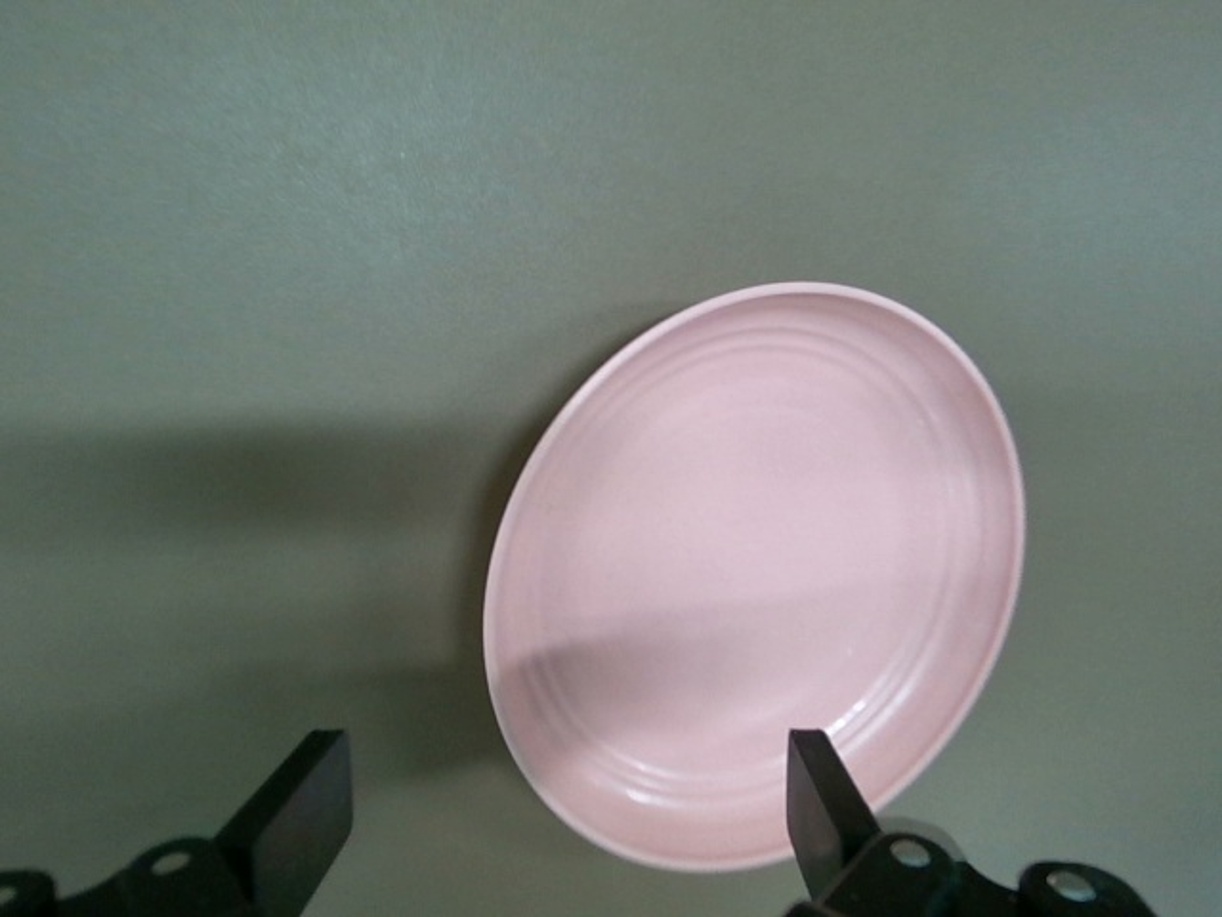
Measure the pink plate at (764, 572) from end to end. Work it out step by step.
Real size ≈ 19.6 cm
Endpoints: (616, 853), (891, 302)
Apparent size = sqrt((891 - 616)^2 + (853 - 302)^2) = 616 px
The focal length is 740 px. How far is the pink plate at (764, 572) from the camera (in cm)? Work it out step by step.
Distance = focal length * real size / apparent size = 740 * 19.6 / 616 = 23.5 cm
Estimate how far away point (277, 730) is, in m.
0.215
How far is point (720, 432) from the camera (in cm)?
24.1
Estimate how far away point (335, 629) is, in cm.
21.5
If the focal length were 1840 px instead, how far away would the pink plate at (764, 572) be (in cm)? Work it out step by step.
Distance = focal length * real size / apparent size = 1840 * 19.6 / 616 = 58.5 cm
